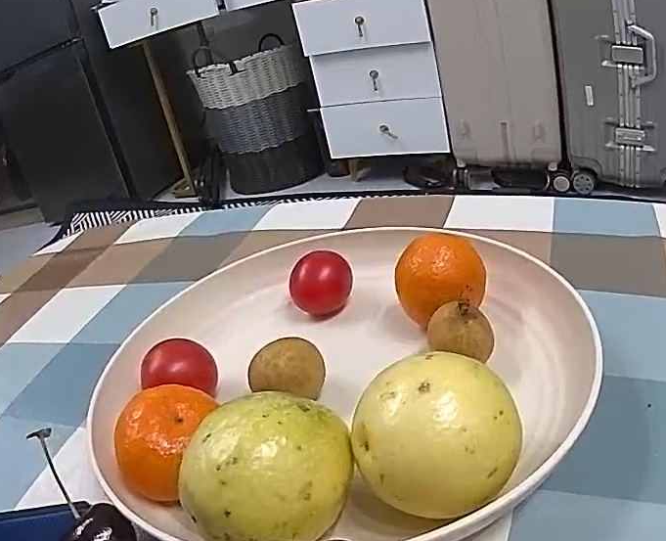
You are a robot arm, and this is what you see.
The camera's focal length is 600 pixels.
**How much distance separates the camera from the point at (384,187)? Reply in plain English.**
The point at (384,187) sits 198.4 centimetres from the camera.

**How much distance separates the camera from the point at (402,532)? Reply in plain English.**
The point at (402,532) sits 19.3 centimetres from the camera.

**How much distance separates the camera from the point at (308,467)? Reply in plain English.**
The point at (308,467) sits 17.3 centimetres from the camera.

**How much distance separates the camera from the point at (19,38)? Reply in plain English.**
The point at (19,38) sits 206.5 centimetres from the camera.

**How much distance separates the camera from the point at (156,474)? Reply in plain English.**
The point at (156,474) sits 20.7 centimetres from the camera.

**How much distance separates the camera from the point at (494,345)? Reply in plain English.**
The point at (494,345) sits 27.7 centimetres from the camera.

